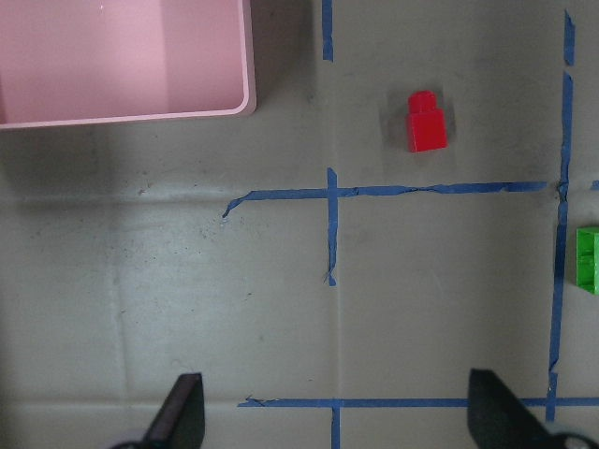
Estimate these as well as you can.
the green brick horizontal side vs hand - Right
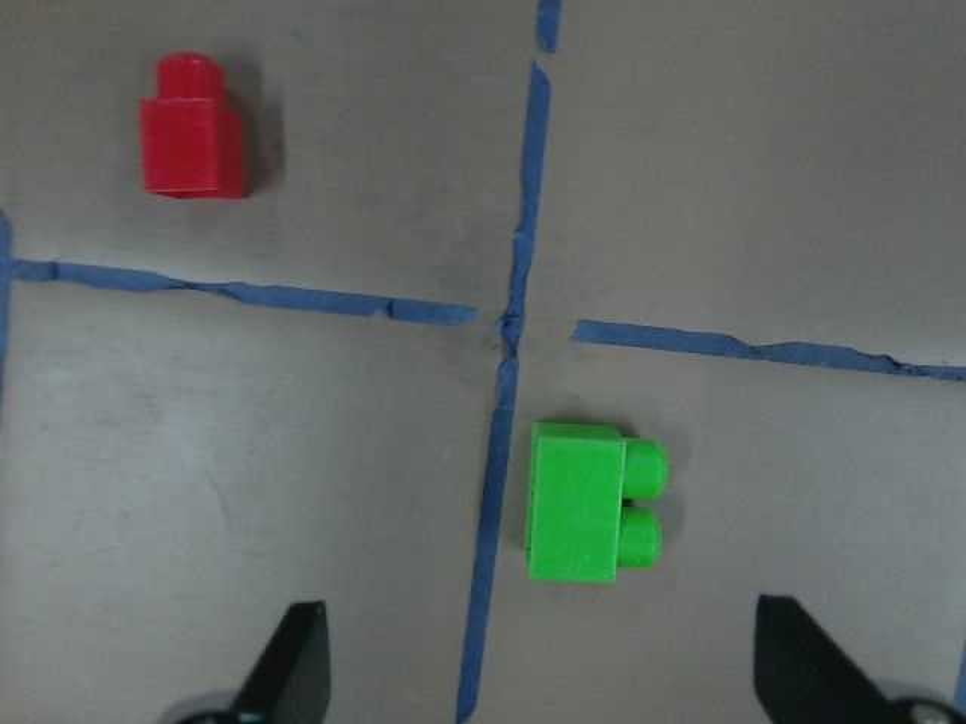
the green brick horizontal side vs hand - Right
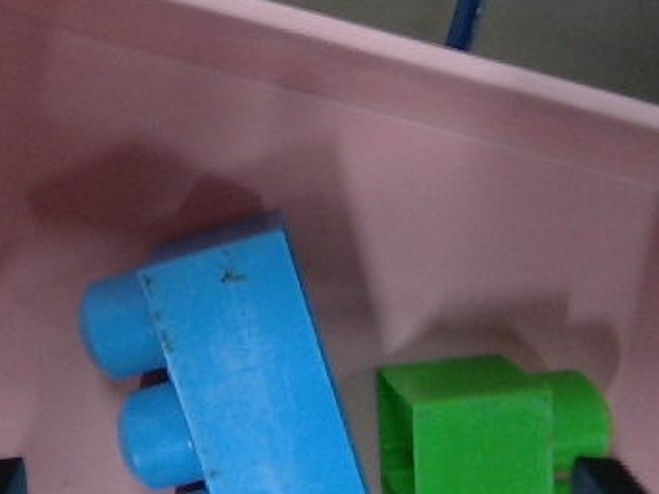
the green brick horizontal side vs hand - Right
